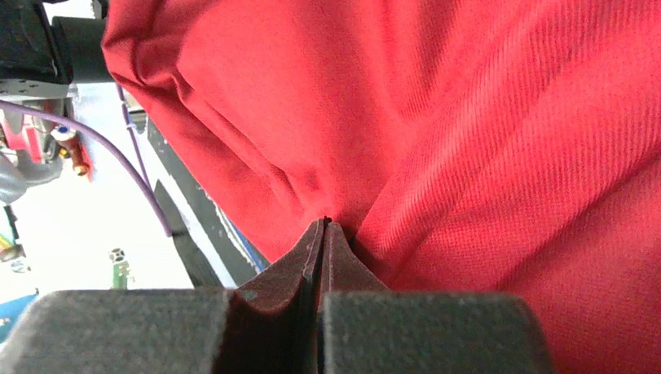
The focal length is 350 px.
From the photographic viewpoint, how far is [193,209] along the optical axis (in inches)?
14.63

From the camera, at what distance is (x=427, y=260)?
142mm

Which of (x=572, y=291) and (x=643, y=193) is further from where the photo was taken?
(x=572, y=291)

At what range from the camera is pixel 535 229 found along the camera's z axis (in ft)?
0.40

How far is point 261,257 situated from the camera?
0.28m

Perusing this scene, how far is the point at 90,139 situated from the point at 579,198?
30.54 inches

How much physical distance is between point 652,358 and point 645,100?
0.09 m

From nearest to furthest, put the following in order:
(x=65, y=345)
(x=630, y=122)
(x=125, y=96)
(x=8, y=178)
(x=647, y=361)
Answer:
(x=65, y=345) < (x=630, y=122) < (x=647, y=361) < (x=125, y=96) < (x=8, y=178)

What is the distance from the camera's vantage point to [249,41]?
157 millimetres

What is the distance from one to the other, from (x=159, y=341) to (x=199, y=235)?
369 millimetres

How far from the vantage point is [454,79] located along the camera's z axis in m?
0.12

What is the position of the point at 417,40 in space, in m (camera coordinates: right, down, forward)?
(0.032, -0.053, 0.126)

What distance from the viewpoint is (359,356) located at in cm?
3.0

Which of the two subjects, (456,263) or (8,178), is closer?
(456,263)

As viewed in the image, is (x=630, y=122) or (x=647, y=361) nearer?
(x=630, y=122)

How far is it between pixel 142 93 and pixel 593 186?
223 mm

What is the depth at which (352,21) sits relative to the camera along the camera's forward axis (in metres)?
0.14

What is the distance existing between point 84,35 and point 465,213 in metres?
0.39

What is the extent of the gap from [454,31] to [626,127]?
2.35 inches

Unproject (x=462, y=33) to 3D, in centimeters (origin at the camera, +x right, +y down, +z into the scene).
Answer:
(4.5, -5.2, 11.8)

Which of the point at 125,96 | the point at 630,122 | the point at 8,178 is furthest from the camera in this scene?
the point at 8,178

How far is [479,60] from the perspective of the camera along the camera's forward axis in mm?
110

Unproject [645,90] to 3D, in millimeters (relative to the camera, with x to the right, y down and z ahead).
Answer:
(85, -26, 92)
